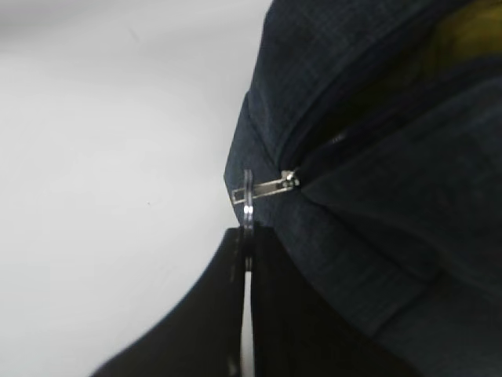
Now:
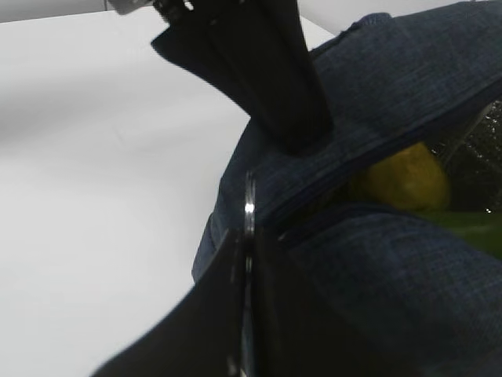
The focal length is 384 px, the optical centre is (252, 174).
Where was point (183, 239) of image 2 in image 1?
[210, 149]
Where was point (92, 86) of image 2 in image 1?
out of view
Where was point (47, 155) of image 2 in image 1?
[51, 57]
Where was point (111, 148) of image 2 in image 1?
[123, 50]
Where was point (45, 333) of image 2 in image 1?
[54, 247]
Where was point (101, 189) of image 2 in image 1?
[113, 94]
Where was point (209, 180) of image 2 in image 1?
[237, 84]
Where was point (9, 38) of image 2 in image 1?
out of view
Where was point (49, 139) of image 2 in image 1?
[53, 40]
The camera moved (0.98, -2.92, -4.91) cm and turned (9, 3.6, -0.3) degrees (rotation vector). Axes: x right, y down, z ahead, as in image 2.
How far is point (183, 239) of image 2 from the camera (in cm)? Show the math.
Match in image 1: (210, 149)
Lens distortion: small
Without the rotation = (210, 149) rotated by (-9, -3.6, 0.3) degrees = (185, 209)
Shift in y = 209 - 239 = -30 px
Pixels from centre = 209 - 174 = 35 px
Depth = (focal length · move down - pixels from centre · move ahead) / shift = (384 · (-2.92) - 35 · (-4.91)) / (-30) = (-1121.28 - (-171.85)) / (-30) = -949.43 / (-30) = 31.6 cm
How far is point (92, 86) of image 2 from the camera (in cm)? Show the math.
Match in image 1: out of view, so can't triangulate
Depth by eye ≈ 48.4 cm
